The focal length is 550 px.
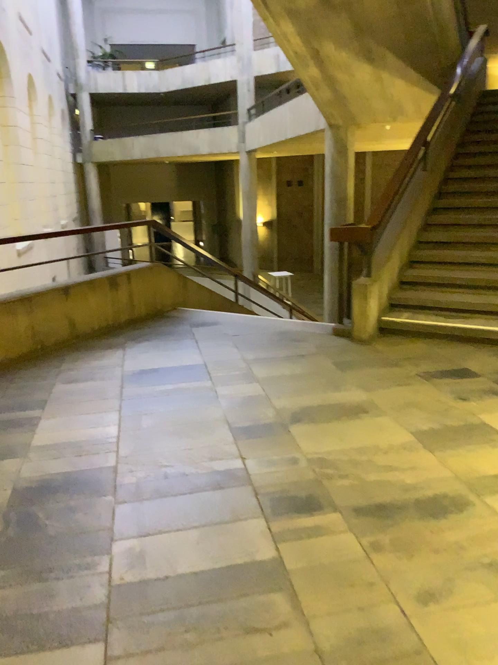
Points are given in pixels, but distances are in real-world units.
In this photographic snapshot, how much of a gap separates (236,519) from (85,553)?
585mm

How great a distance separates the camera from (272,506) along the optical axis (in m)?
2.30

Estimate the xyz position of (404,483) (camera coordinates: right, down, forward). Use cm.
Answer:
(69, 70, 244)

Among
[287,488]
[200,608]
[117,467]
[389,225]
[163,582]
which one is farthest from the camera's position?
[389,225]

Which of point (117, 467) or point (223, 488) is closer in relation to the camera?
point (223, 488)

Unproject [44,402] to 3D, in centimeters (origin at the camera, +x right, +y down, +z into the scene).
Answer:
(-128, 49, 347)

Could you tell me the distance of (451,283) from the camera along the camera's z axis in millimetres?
4820

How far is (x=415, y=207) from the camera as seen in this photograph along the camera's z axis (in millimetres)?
4672

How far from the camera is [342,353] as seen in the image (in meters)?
4.24

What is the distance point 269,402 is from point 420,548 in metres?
1.49

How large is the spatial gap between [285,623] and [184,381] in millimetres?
2213

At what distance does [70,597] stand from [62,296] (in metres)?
3.25

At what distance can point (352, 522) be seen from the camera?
218 centimetres

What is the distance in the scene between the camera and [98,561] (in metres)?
2.00

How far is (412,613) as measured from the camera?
5.63 ft

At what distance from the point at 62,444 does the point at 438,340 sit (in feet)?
9.70

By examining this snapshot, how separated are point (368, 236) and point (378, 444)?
7.84ft

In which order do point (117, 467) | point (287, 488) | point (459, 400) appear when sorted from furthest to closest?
point (459, 400), point (117, 467), point (287, 488)

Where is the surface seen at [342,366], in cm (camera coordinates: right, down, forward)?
(68, 29, 396)

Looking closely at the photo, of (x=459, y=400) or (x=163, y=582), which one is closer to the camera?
(x=163, y=582)

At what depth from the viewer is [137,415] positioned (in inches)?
128

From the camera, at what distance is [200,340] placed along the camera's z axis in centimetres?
471
